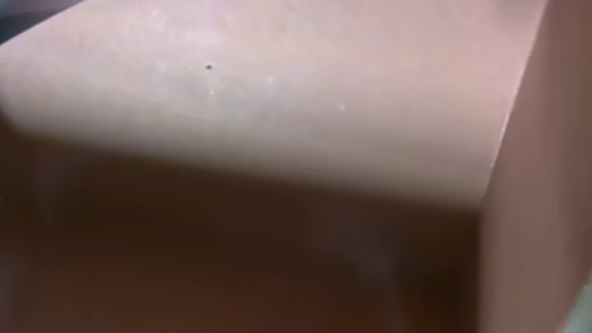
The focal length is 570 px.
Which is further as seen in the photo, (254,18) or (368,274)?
(368,274)

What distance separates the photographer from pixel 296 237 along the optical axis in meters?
0.202

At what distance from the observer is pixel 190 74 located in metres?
0.176

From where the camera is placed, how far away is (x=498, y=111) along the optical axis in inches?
6.46

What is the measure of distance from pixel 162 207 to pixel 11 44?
7.0 cm

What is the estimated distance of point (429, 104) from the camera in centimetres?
16.7

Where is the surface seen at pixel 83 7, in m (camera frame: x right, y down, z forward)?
(-0.062, -0.046, 0.171)

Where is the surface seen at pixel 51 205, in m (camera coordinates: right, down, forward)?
(-0.090, 0.015, 0.214)

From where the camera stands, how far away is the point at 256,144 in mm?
185

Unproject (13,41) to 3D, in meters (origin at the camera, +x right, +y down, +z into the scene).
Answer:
(-0.087, -0.038, 0.182)

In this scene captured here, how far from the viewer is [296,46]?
0.544 feet

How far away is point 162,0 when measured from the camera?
0.545 ft

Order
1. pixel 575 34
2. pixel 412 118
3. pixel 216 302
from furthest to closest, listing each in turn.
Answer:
pixel 216 302 → pixel 412 118 → pixel 575 34

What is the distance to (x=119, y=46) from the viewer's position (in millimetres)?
176

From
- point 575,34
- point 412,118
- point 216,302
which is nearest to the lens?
point 575,34

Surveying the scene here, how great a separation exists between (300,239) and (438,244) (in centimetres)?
4.8

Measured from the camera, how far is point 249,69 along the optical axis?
0.564 ft

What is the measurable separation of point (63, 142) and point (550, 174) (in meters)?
0.155

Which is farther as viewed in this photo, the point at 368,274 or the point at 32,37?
the point at 368,274

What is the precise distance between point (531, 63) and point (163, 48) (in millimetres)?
105

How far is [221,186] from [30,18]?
9.5 cm

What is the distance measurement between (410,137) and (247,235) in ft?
0.229

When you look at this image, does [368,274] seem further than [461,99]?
Yes
